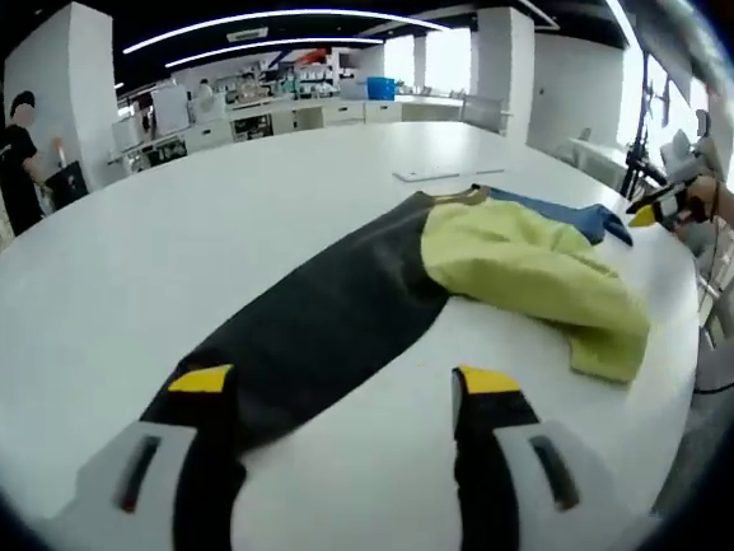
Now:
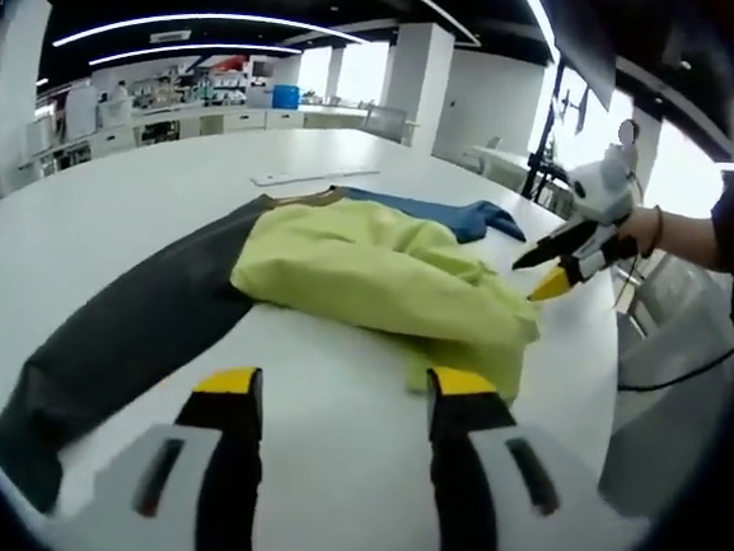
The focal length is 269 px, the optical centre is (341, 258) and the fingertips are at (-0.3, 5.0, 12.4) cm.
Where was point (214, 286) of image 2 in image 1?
[407, 280]
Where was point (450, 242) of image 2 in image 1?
[587, 245]
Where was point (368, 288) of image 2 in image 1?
[553, 285]
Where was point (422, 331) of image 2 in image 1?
[590, 321]
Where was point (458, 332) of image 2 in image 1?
[613, 322]
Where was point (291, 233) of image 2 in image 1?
[460, 231]
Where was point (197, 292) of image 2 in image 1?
[394, 285]
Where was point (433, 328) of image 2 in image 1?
[597, 318]
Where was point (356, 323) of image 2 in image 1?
[534, 315]
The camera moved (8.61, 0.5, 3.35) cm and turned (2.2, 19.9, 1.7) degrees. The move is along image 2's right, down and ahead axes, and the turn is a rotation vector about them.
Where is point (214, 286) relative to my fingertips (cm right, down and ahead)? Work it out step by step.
Same point in image 1: (407, 280)
Lens distortion: too large to triangulate
Estimated depth ~ 20.9 cm
Right of the camera ~ -10.8 cm
Down from the camera ~ 2.4 cm
Offset = (right, down, depth) - fingertips = (-10.8, 2.4, 20.9) - (-0.3, 5.0, 12.4) = (-10.5, -2.6, 8.5) cm
Between the fingers? no
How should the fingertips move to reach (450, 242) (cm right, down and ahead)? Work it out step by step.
Same point in image 1: (587, 245)
Lens distortion: too large to triangulate
Estimated depth ~ 28.9 cm
Right of the camera ~ 12.5 cm
Down from the camera ~ -1.9 cm
Offset = (right, down, depth) - fingertips = (12.5, -1.9, 28.9) - (-0.3, 5.0, 12.4) = (12.8, -6.9, 16.5) cm
Between the fingers? no
